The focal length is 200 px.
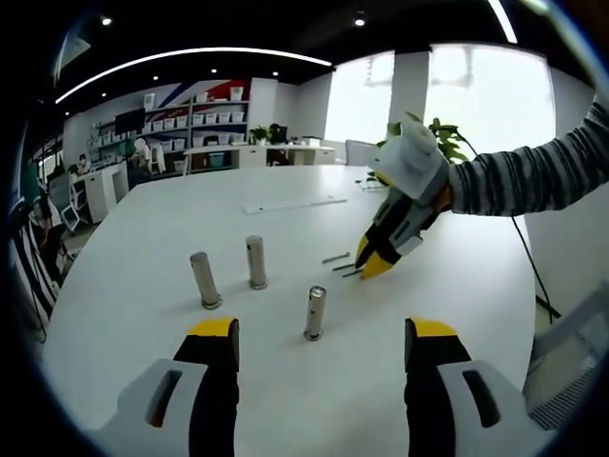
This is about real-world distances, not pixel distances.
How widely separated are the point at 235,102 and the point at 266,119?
102.9 cm

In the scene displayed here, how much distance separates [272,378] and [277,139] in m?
3.821

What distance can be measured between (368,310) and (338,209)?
332mm

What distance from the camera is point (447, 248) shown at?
37.9 centimetres

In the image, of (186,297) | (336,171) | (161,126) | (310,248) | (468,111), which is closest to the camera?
(186,297)

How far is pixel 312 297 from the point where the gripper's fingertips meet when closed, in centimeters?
4.1

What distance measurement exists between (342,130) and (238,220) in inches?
156.91

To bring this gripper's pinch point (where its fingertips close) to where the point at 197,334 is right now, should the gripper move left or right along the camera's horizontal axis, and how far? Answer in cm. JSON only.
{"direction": "left", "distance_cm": 6.2}

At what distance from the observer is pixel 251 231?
14.40 inches

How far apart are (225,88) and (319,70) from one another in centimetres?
246.2

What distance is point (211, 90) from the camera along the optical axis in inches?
147.18

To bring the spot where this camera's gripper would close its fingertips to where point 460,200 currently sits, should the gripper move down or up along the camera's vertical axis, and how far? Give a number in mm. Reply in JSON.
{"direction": "up", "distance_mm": 103}

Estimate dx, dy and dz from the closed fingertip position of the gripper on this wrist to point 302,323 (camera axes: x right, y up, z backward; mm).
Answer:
(-19, -37, -83)

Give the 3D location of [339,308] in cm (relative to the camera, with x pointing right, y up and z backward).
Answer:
(2.6, -8.7, -22.0)

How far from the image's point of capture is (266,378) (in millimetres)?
136

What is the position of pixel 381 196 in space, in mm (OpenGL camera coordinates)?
(229, 131, -689)

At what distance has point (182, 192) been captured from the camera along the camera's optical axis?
56.1 cm

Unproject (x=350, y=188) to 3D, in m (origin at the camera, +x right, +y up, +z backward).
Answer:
(0.125, 0.165, -0.731)

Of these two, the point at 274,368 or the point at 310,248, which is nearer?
the point at 274,368

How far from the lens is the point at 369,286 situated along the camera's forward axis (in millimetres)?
261

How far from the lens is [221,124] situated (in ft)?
13.035

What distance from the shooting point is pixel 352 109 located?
3.365m

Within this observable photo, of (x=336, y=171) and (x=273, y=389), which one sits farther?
(x=336, y=171)

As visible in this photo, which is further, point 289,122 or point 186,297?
point 289,122

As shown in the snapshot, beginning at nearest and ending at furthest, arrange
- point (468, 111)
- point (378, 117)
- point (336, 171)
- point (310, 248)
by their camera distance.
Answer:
point (310, 248)
point (336, 171)
point (468, 111)
point (378, 117)

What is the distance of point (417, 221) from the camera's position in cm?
21.4

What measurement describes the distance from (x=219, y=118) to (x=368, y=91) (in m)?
3.441
